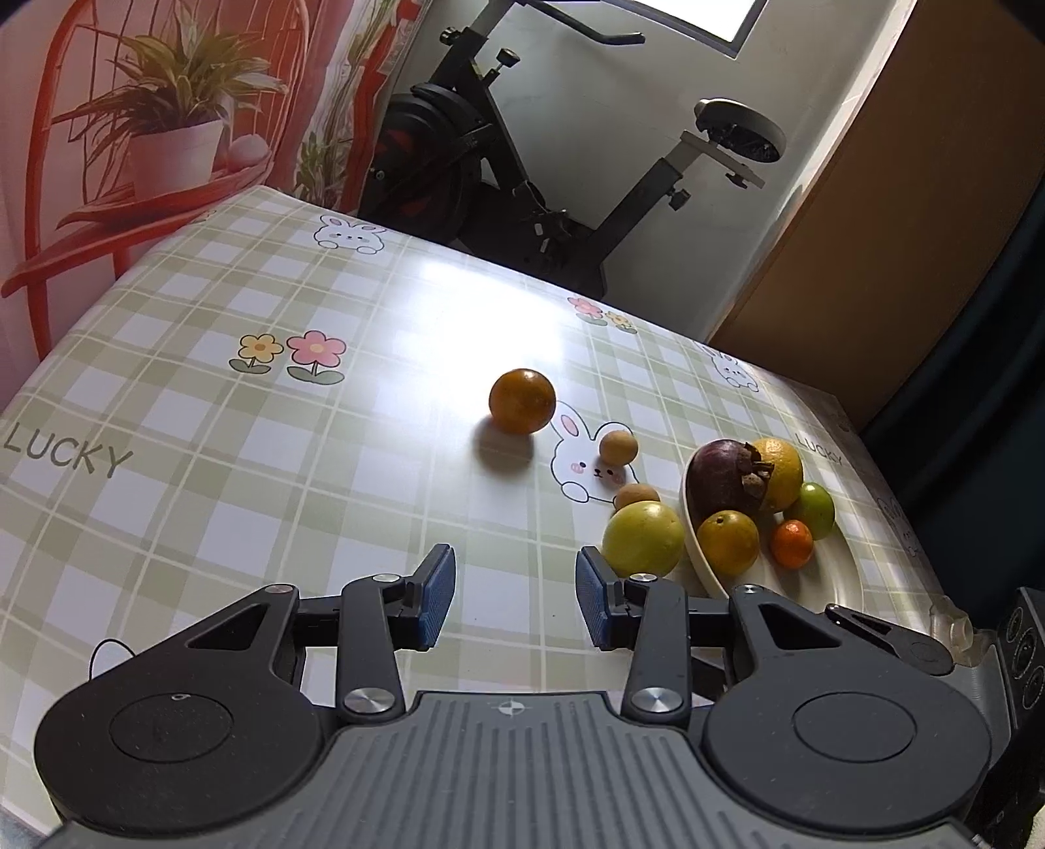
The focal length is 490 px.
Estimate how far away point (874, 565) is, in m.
0.390
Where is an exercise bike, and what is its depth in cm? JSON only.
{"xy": [426, 187], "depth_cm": 110.6}
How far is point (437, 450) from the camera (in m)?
0.290
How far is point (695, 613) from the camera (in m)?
0.091
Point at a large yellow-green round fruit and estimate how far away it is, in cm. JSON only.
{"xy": [644, 537], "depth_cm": 25.4}
